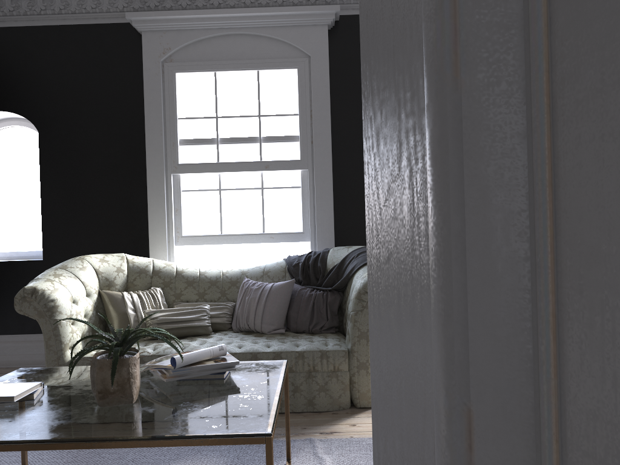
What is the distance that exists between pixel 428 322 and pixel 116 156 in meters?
5.69

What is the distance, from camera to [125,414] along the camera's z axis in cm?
205

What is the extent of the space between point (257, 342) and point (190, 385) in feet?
5.40

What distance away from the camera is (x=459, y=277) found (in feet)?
0.63

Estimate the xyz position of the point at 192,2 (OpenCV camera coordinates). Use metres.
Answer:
(-1.18, -2.42, 5.41)

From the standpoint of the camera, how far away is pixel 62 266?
4284mm

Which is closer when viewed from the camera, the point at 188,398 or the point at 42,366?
the point at 188,398

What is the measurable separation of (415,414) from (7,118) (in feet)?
21.6

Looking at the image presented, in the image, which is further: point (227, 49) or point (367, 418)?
point (227, 49)

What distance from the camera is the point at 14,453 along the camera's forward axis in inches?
124

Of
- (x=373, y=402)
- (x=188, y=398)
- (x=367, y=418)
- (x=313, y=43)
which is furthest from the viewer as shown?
(x=313, y=43)

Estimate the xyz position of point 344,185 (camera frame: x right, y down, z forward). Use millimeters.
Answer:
(353, -585, 5445)

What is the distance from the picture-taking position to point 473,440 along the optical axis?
0.19 metres

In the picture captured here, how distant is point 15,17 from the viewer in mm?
5425

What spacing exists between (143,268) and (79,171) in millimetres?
1467

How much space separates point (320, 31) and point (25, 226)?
3.75m

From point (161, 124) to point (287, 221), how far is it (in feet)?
5.14

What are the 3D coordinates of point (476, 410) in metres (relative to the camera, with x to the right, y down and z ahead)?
(0.06, 0.06, 0.19)

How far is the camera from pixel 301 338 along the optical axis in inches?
164

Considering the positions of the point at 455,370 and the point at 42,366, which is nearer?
the point at 455,370

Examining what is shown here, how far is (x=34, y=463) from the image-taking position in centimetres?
300

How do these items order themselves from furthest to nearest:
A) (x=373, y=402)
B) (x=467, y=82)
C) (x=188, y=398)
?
(x=188, y=398), (x=373, y=402), (x=467, y=82)

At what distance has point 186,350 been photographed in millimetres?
3883
